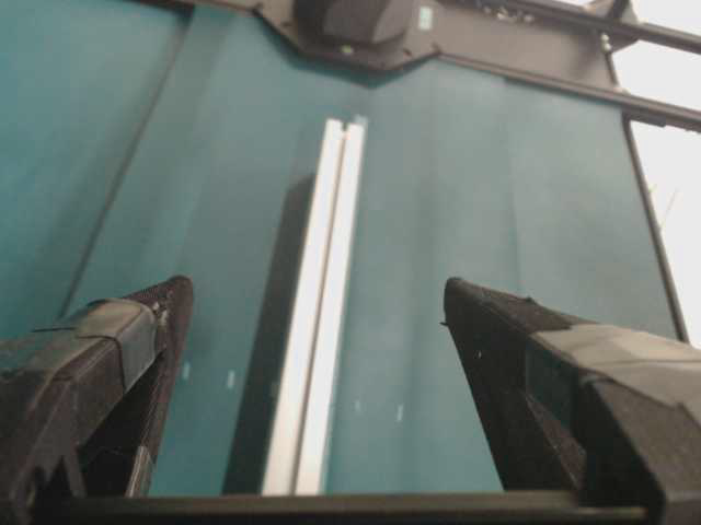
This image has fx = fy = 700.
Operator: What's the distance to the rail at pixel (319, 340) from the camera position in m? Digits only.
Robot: 0.465
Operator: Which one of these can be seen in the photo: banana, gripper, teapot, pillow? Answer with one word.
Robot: Gripper
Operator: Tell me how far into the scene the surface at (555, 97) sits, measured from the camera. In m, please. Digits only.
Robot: 0.757
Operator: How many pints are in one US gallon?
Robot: Eight pints
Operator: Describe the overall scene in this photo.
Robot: A long, pale metal bar with a groove down its middle lies on a blue-green surface, casting a dark shadow to its left. Two dark gripper fingers wrapped with tape reach in from the lower left and lower right. Dark framework and a dark mounted part are visible along the top, with a bright area at the upper right.
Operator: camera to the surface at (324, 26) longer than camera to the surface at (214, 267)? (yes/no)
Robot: Yes
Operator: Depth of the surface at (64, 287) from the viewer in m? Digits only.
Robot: 0.479
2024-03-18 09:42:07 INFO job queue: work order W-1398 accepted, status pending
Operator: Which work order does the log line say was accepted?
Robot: The log line says work order W-1398 was accepted.
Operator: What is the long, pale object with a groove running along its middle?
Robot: A metal bar or rail
